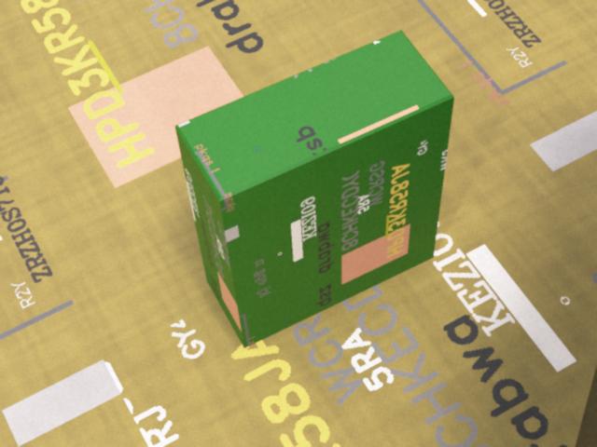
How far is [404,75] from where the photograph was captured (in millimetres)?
320

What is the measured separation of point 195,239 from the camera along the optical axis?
1.310 feet

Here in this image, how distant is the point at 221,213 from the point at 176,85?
0.483 ft

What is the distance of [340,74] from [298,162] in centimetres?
3.4

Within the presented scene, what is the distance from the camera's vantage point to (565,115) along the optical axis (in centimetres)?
42.4

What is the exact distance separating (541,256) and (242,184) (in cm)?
13.7

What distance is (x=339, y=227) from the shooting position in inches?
13.46

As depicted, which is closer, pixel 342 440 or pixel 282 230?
pixel 282 230

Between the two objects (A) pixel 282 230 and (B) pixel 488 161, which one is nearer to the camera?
(A) pixel 282 230

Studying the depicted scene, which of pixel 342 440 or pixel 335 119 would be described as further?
pixel 342 440

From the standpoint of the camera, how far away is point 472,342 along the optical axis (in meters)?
0.37

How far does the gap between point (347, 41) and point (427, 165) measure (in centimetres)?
12.5

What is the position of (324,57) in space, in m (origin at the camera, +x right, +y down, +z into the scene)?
(0.010, -0.067, 0.445)

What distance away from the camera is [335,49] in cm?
44.7

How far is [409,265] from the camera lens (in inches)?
15.21

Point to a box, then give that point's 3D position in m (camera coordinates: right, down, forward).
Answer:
[318, 184], at (0.006, -0.011, 0.317)

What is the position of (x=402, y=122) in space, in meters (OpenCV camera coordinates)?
(0.029, -0.029, 0.313)

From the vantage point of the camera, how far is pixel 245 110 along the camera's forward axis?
315 millimetres
